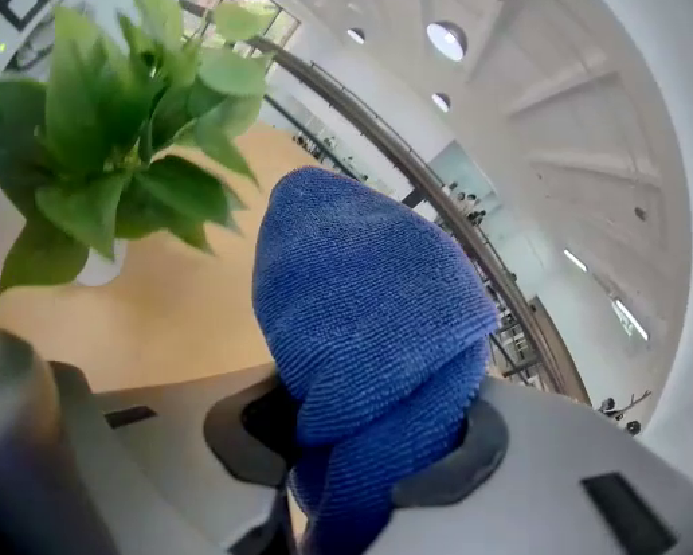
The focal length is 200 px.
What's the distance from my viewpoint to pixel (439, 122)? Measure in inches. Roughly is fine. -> It's 142in away.
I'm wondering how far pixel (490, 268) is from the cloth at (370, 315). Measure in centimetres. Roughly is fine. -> I'd say 101cm.
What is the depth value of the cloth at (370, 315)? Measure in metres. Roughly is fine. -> Maybe 0.07m.
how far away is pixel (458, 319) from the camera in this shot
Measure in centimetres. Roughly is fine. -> Depth: 6cm.
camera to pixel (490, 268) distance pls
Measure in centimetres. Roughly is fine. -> Looks like 82cm.
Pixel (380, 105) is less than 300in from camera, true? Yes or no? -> Yes.
